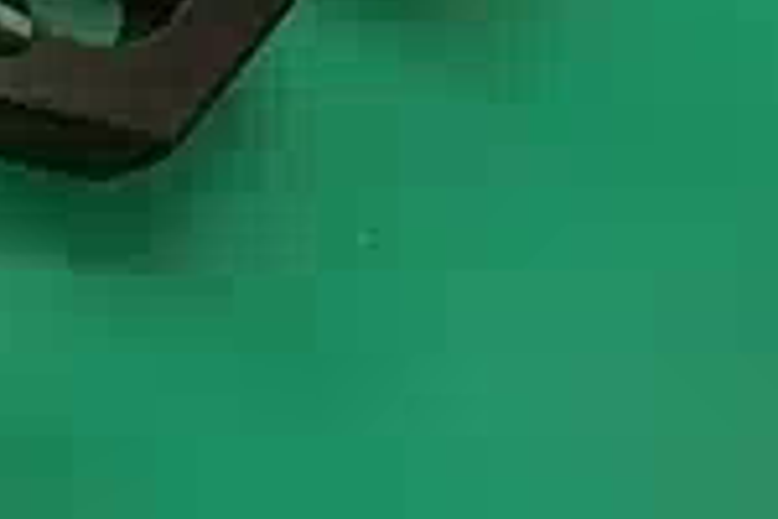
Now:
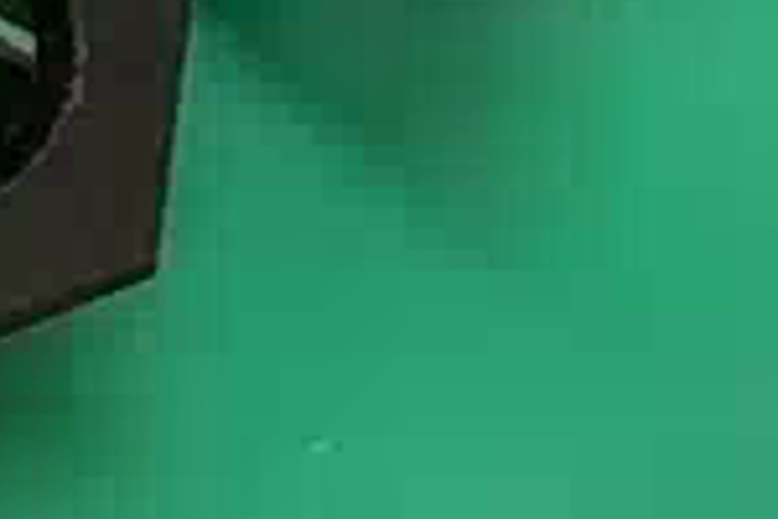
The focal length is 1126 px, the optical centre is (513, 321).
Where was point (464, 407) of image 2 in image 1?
[479, 207]
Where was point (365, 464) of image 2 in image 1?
[403, 254]
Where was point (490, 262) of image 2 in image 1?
[489, 90]
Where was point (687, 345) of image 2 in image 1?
[676, 146]
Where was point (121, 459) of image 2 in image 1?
[216, 256]
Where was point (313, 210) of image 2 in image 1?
[338, 61]
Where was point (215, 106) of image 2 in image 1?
out of view
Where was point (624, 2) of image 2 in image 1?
out of view
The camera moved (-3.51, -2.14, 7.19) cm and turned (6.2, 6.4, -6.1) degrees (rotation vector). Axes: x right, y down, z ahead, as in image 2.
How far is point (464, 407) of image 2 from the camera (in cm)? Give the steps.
In image 1: (479, 207)
Lens distortion: small
Corrected for the turn = (479, 207) rotated by (-6.2, -6.4, 6.1) degrees = (359, 319)
Parallax in x = 359 - 464 = -105 px
Pixels from centre = 359 - 513 = -154 px
Depth = (focal length * move right - pixels from centre * move ahead) / parallax = (1126 * (-3.51) - (-154) * 7.19) / (-105) = (-3952.26 - (-1107.26)) / (-105) = -2845 / (-105) = 27.1 cm
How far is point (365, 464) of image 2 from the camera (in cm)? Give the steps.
In image 1: (403, 254)
Lens distortion: small
Corrected for the turn = (403, 254) rotated by (-6.2, -6.4, 6.1) degrees = (276, 357)
Parallax in y = 357 - 464 = -107 px
Pixels from centre = 357 - 321 = 36 px
Depth = (focal length * move down - pixels from centre * move ahead) / parallax = (1126 * (-2.14) - 36 * 7.19) / (-107) = (-2409.64 - 258.84) / (-107) = -2668.48 / (-107) = 24.9 cm
